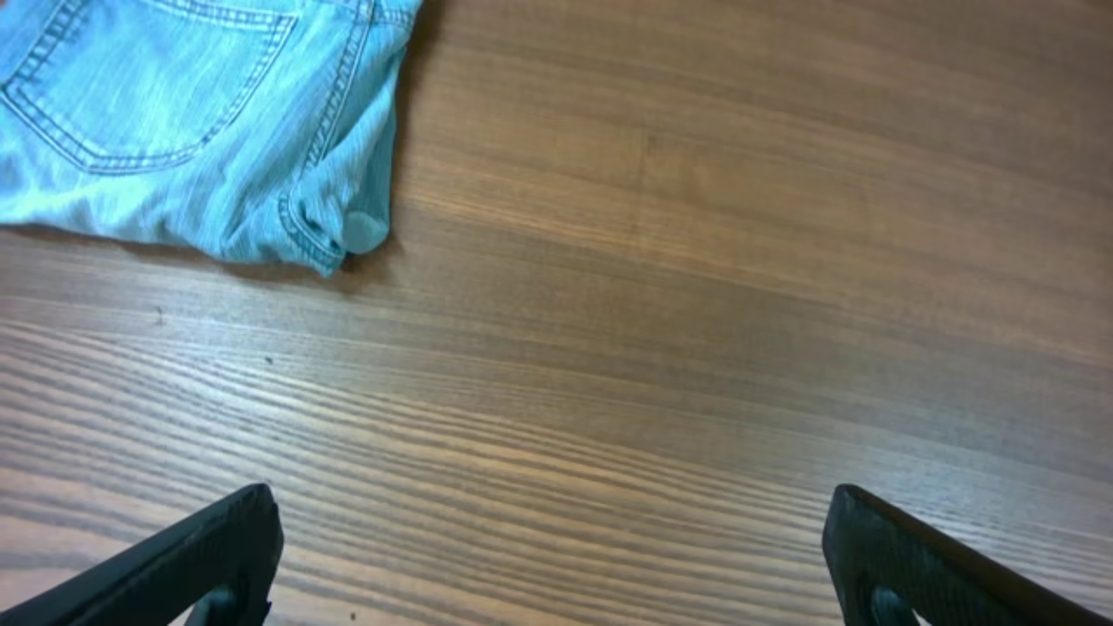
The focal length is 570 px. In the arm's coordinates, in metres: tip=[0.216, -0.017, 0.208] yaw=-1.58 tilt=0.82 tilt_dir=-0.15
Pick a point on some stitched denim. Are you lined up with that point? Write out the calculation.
Stitched denim: pixel (199, 112)
Going straight down, the gripper lands at: (492, 519)
Offset right in the picture ~ -0.179 m
Offset up in the picture ~ 0.217 m
Picture right, in the arm's axes = (cos(yaw), sin(yaw)) = (cos(-1.58), sin(-1.58)) = (-0.009, -1.000)
Picture up, in the arm's axes = (-sin(yaw), cos(yaw)) = (1.000, -0.009)
Move = offset right * picture right + offset up * picture up = -0.179 * (-0.009, -1.000) + 0.217 * (1.000, -0.009) = (0.219, 0.177) m
Target = tip + move = (0.216, -0.017) + (0.219, 0.177) = (0.435, 0.160) m
Distance to move = sqrt(0.219**2 + 0.177**2) = 0.282 m
Lined up (within 0.02 m)? 0.282 >= 0.02, so no
